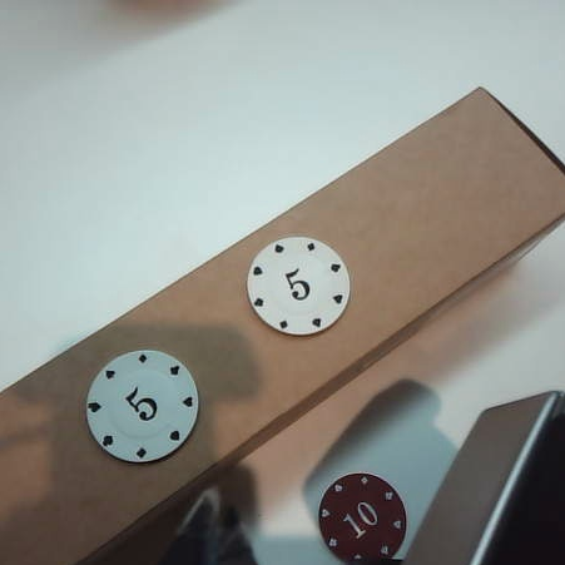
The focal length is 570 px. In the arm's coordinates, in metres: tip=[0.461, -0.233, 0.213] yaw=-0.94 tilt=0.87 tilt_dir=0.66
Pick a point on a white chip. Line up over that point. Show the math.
White chip: at (142, 404)
Going straight down, the gripper lands at: (253, 524)
Offset right in the picture ≈ -0.037 m
Offset up in the picture ≈ 0.039 m
Picture right, in the arm's axes = (cos(yaw), sin(yaw)) = (cos(-0.94), sin(-0.94)) = (0.590, -0.808)
Picture up, in the arm's axes = (-sin(yaw), cos(yaw)) = (0.808, 0.590)
Move = offset right × picture right + offset up × picture up = -0.037 × (0.590, -0.808) + 0.039 × (0.808, 0.590) = (0.010, 0.053) m
Goal = tip + move = (0.461, -0.233) + (0.010, 0.053) = (0.471, -0.180) m
Length of the move = √(0.010² + 0.053²) = 0.054 m
Lined up before the move (within 0.02 m)? 0.054 ≥ 0.02, so no
